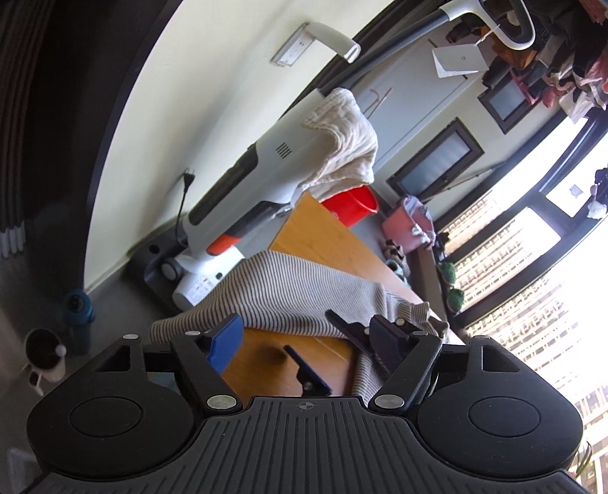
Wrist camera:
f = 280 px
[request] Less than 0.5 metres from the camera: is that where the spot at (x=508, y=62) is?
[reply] no
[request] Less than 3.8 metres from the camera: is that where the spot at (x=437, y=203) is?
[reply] yes
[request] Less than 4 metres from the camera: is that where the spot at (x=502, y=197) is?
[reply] yes
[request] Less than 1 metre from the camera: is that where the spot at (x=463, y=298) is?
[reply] no
